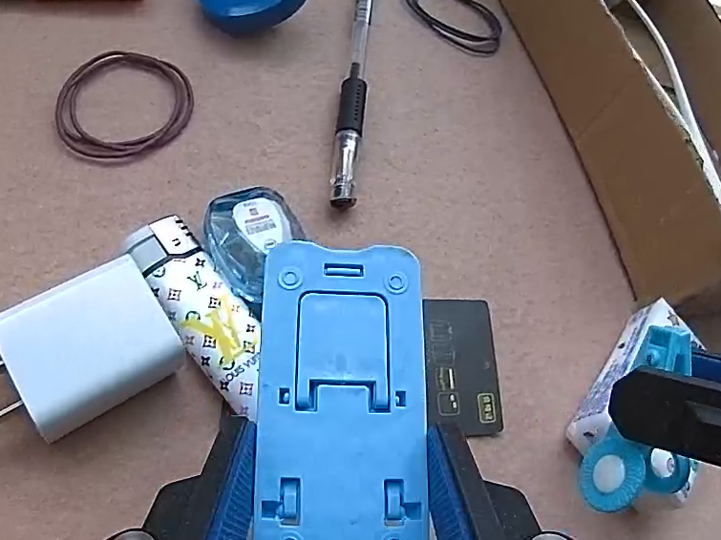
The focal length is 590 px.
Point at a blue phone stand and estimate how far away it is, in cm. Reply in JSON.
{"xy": [338, 410], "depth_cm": 12.3}
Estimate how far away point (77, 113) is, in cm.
19.8
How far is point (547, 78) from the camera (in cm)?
30.0
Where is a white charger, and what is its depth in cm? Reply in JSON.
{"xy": [86, 357], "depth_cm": 14.4}
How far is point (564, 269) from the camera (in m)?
0.247
